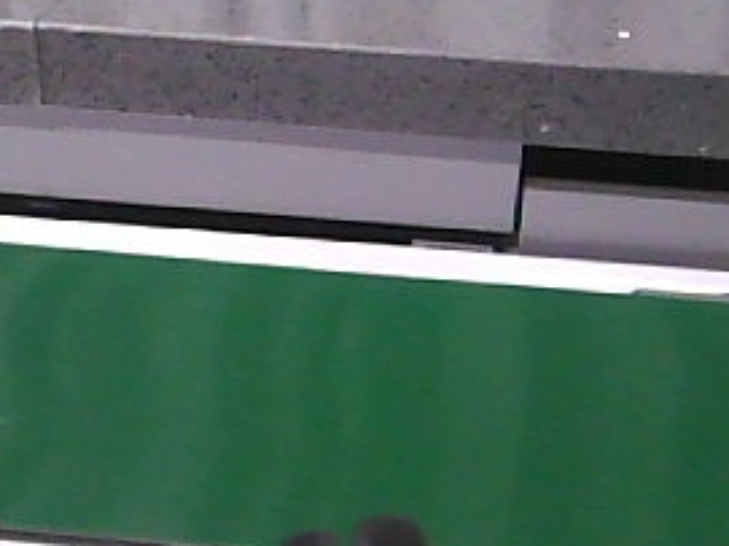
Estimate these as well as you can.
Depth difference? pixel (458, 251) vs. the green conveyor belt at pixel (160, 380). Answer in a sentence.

Along the optical axis, pixel (458, 251) is offset behind the green conveyor belt at pixel (160, 380) by 26 centimeters.

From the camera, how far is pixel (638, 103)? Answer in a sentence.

In camera coordinates, pixel (638, 103) has a depth of 57 centimeters.

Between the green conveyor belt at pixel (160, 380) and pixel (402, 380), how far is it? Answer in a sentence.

Taking depth into account, pixel (402, 380) and the green conveyor belt at pixel (160, 380) are 7 centimeters apart.

